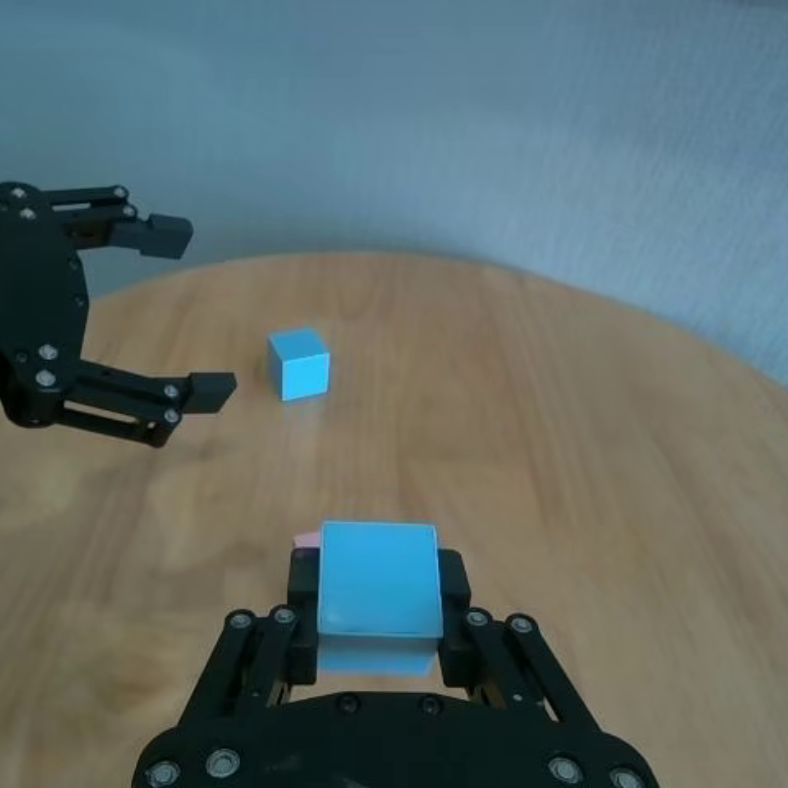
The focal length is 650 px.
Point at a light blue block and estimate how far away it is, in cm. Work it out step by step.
Location: (380, 567)
Edge pixels: (378, 671), (383, 522)
Size in pixels = √((383 − 378)² + (671 − 522)²) = 149 px
Real size ≈ 3.5 cm
Distance from the camera = focal length × real size ÷ size in pixels = 650 × 3.5 ÷ 149 = 15.3 cm
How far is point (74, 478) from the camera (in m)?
0.342
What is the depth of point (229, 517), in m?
0.329
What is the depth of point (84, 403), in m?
0.211
